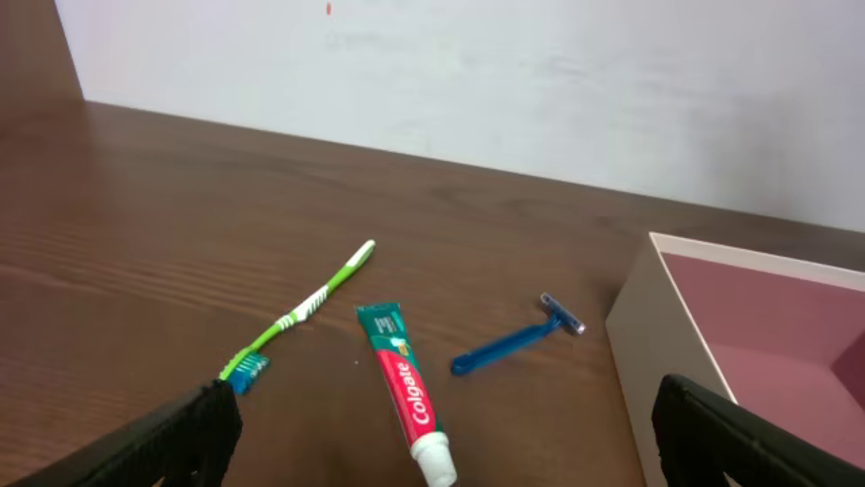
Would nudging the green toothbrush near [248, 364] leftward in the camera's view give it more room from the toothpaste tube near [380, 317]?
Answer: Yes
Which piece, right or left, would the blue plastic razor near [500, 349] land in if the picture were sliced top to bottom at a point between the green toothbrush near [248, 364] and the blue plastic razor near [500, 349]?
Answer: Right
